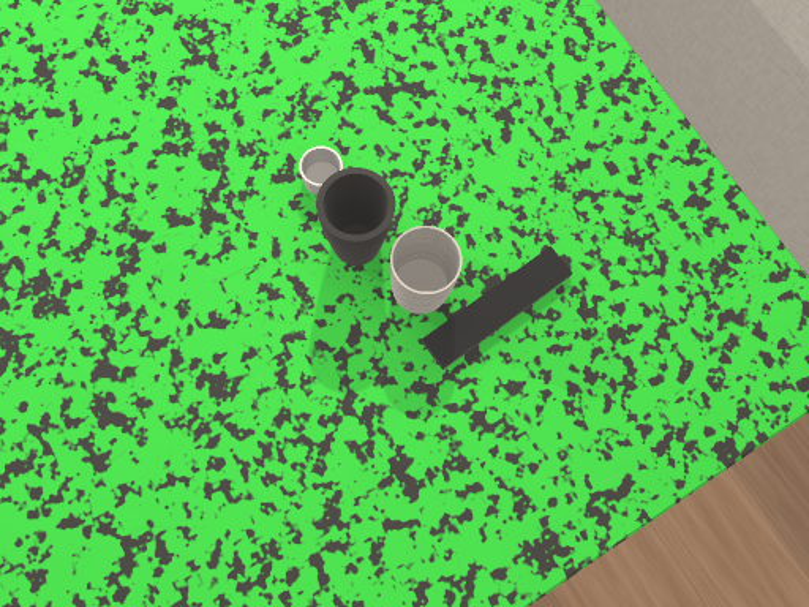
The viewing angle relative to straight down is 16°.
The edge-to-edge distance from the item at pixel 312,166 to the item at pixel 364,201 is 2.0cm.
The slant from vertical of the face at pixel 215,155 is 90°.
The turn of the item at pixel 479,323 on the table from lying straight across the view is 37°.
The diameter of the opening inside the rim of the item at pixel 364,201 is 4.2cm.
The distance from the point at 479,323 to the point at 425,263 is 5.8cm.
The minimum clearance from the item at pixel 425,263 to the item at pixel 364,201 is 0.8cm.
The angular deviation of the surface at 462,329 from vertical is 90°.
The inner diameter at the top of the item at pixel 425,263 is 4.4cm.
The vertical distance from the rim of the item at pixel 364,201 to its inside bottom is 7.1cm.
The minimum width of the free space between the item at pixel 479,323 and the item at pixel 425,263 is 1.1cm.
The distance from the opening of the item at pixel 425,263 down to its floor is 5.6cm.
